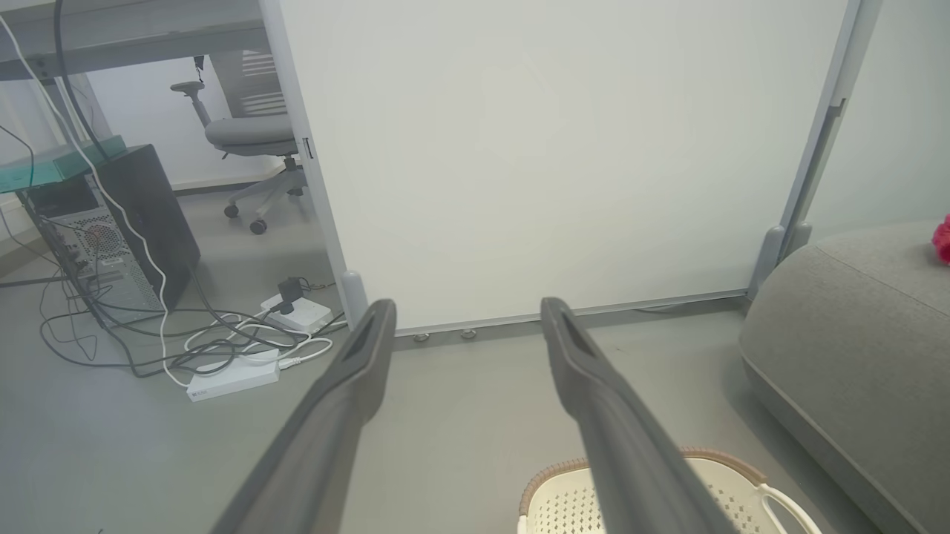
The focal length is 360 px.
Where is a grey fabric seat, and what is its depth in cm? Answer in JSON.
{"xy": [846, 332], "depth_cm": 45.1}
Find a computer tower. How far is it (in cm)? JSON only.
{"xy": [97, 249], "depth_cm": 97.8}
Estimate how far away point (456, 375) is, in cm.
81.5
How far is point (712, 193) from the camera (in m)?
0.75
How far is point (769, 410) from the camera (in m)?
0.61
